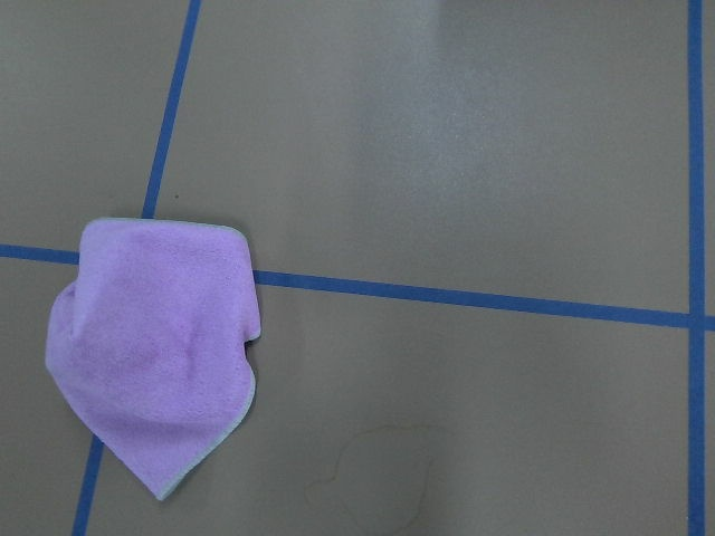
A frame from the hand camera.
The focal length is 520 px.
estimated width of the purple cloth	5.0in
